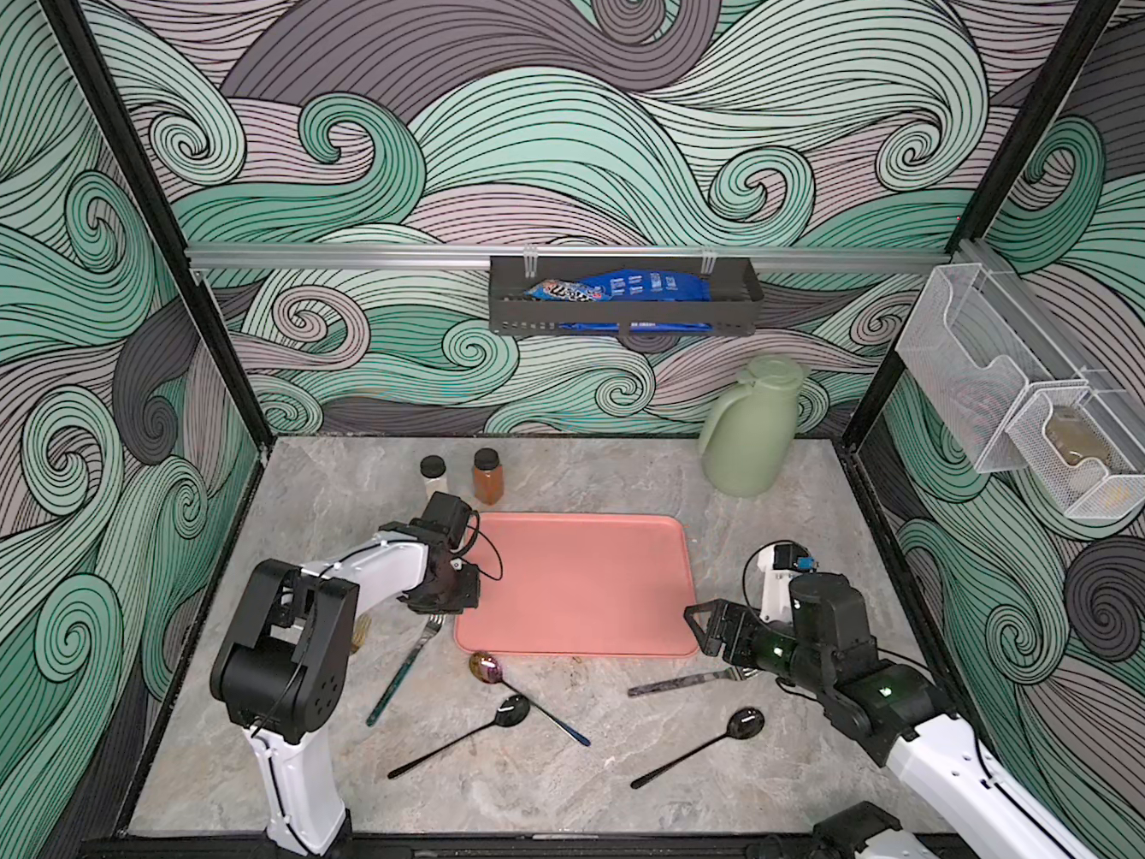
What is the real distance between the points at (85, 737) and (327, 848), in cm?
38.6
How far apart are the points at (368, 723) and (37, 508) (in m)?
0.479
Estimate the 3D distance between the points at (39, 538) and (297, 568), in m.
0.387
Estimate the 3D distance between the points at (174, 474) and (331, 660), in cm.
63.4
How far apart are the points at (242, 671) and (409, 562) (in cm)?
22.4
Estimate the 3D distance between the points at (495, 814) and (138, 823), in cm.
45.7
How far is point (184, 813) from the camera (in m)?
0.800
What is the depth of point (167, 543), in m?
0.959
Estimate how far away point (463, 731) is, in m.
0.870
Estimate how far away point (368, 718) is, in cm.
87.2
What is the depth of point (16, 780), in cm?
67.7
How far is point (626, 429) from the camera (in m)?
1.270
